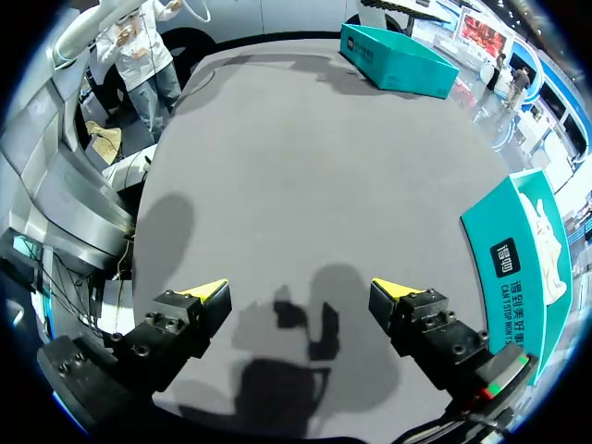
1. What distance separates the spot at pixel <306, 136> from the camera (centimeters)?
36.0 centimeters
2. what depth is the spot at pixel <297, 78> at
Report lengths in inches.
18.8 inches
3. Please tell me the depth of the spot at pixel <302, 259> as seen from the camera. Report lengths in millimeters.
260 millimeters
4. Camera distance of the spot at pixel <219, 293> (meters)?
0.090 meters
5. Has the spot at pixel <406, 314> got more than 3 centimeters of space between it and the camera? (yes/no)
yes
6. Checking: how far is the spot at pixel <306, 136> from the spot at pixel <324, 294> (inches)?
11.1 inches
